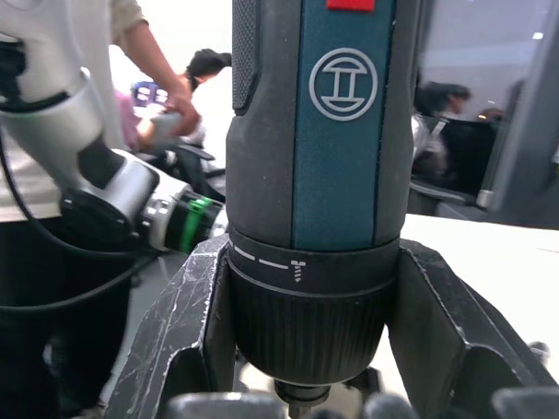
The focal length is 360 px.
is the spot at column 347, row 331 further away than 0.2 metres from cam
Nope.

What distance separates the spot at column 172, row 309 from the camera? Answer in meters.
0.064 metres.

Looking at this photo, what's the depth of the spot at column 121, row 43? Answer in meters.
0.768 metres.

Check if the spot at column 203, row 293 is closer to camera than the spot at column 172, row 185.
Yep.

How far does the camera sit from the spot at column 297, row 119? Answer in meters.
0.064 metres.

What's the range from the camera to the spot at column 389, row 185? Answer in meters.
0.069 metres.

